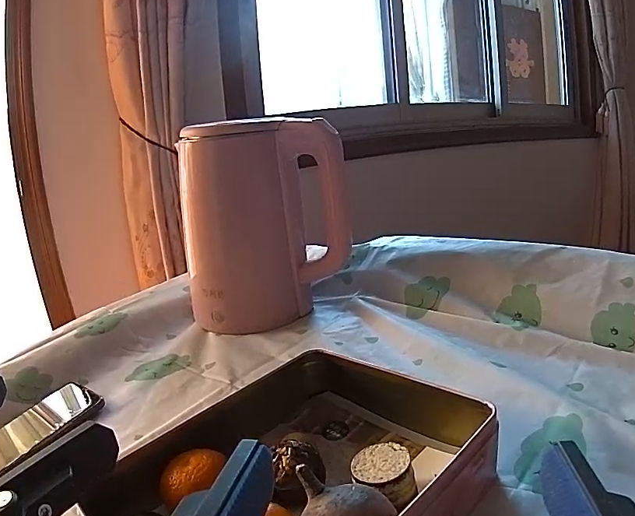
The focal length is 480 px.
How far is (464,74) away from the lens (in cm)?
173.1

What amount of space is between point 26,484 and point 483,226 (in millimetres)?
1756

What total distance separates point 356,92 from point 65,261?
39.36 inches

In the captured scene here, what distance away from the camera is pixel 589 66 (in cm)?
192.8

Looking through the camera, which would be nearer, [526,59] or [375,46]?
[375,46]

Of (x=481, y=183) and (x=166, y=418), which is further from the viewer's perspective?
(x=481, y=183)

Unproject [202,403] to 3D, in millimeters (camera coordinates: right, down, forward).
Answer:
(-94, 112, 362)

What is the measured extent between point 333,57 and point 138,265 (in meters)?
0.856

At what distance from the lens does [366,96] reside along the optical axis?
59.30 inches

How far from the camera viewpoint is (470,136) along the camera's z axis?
1.603 m

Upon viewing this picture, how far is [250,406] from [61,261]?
94.3cm

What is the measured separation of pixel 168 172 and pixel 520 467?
3.164 ft

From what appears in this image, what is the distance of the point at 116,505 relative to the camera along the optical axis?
0.766 ft

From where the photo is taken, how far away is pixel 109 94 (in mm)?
995

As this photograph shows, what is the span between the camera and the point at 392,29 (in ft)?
4.771

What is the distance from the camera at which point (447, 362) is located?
36.3 centimetres

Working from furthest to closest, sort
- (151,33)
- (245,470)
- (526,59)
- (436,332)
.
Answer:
(526,59)
(151,33)
(436,332)
(245,470)

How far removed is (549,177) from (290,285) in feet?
5.741

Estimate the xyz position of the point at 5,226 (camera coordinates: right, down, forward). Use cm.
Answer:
(-76.0, -10.0, 97.4)

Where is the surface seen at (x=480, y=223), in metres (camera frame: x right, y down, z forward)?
(0.597, -0.135, 1.698)

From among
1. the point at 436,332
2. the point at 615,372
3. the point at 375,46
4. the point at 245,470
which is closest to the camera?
the point at 245,470

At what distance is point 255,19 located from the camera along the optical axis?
1184 millimetres

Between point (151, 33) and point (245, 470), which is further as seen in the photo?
point (151, 33)
